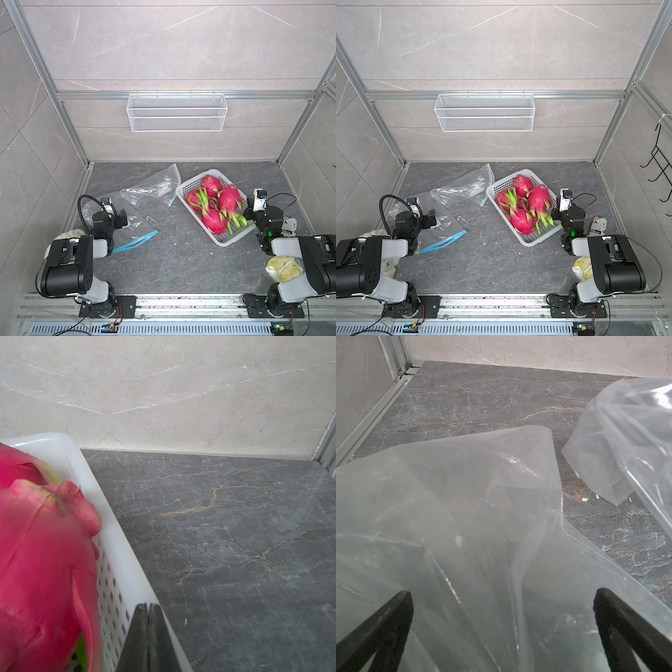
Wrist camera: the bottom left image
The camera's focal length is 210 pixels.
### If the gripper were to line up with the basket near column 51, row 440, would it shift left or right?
Left.

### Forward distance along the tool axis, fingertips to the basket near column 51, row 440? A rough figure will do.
14 centimetres.

